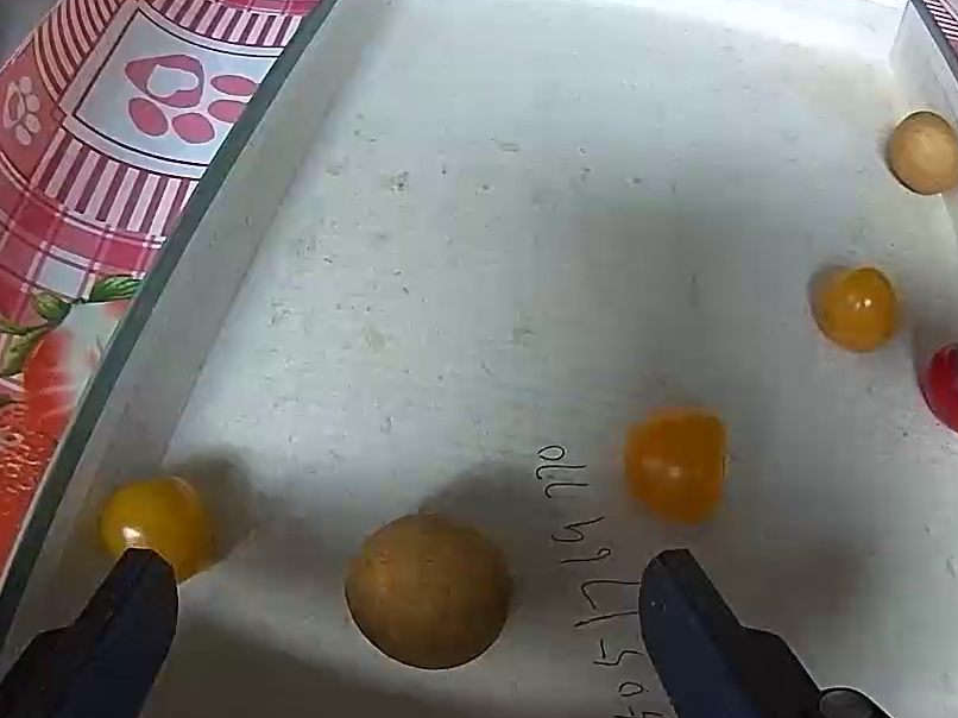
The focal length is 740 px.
Query: From the camera's view, which way should the brown fruit at pixel 426,592 not be slid if it is meant to get closer to the tan round fruit at pixel 927,152 sideways: right or left?
Result: left
Query: Viewing this photo upside down, on which side of the brown fruit at pixel 426,592 does the tan round fruit at pixel 927,152 appear: right or left?
Result: left
